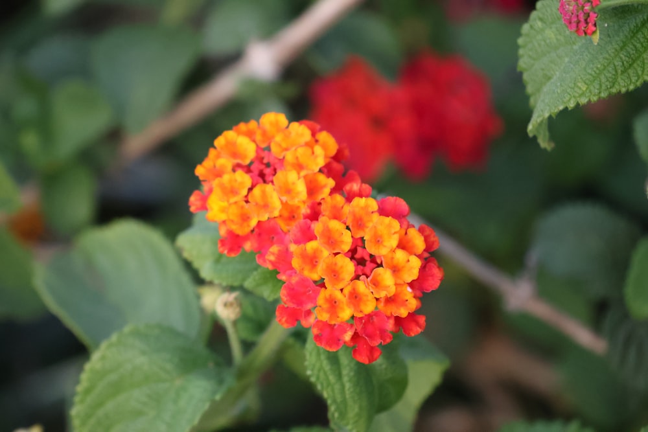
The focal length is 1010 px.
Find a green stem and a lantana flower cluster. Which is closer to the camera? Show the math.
Green stem: pixel (234, 342), depth ≈ 19.7 cm
Lantana flower cluster: pixel (319, 233), depth ≈ 16.9 cm
Depths: 16.9 < 19.7
Answer: lantana flower cluster
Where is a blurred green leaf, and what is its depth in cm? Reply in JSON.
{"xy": [118, 284], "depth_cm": 24.0}
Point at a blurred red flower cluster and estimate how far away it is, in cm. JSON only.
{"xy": [407, 114], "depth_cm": 29.1}
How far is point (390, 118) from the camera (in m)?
0.292
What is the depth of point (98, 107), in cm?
27.8
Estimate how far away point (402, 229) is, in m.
0.172
